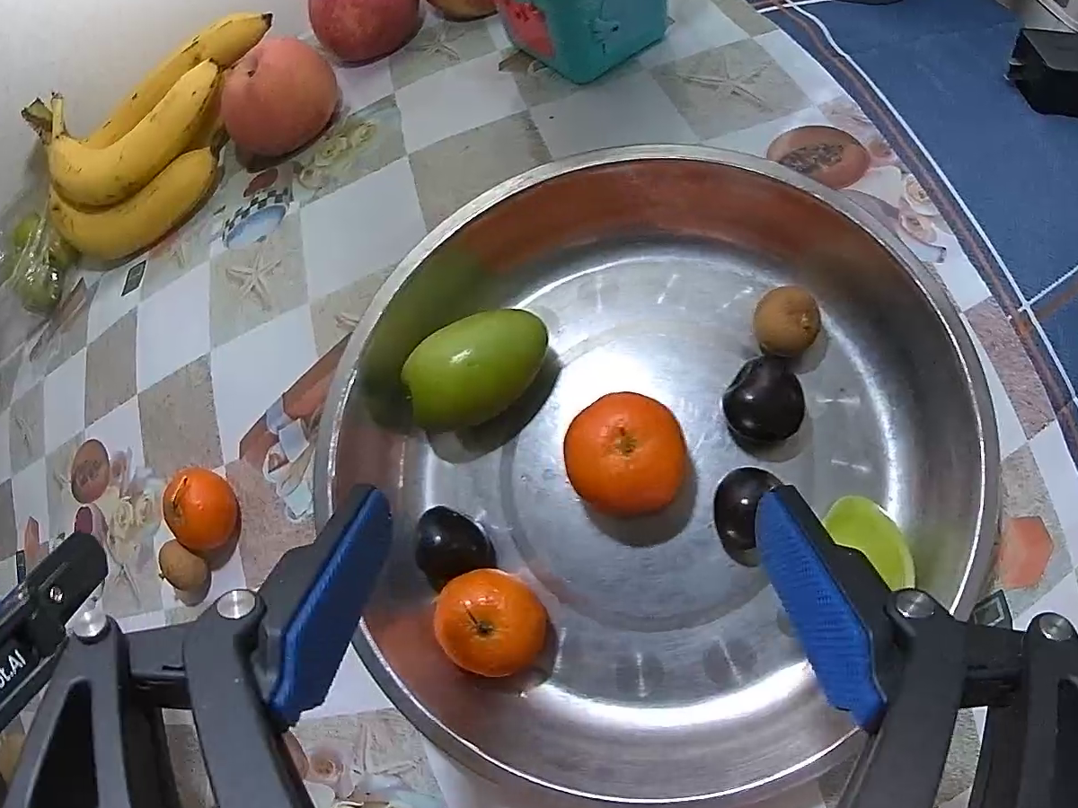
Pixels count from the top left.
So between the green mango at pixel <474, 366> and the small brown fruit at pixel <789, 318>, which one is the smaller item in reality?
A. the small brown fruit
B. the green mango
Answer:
A.
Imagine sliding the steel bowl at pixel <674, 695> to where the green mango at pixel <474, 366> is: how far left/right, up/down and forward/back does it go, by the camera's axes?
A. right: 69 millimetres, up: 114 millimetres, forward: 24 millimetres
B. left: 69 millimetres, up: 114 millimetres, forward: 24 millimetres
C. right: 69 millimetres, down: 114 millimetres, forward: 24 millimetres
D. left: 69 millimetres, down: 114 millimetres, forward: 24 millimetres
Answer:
B.
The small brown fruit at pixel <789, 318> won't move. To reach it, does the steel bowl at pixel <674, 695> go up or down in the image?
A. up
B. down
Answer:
A.
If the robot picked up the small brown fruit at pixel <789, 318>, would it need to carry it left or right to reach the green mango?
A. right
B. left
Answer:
B.
